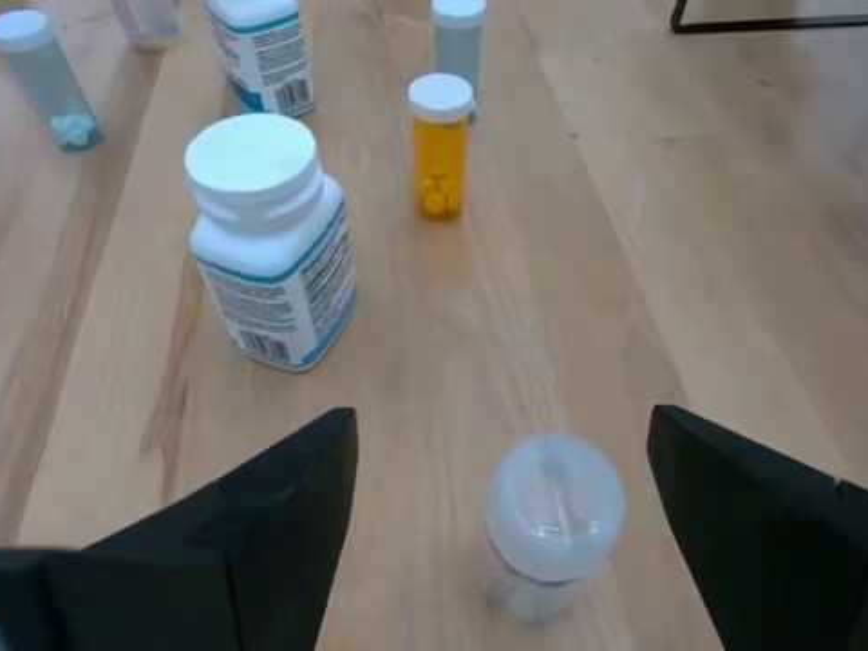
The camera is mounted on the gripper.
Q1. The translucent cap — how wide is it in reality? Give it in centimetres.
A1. 3.2 cm

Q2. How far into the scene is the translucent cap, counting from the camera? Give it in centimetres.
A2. 13.8 cm

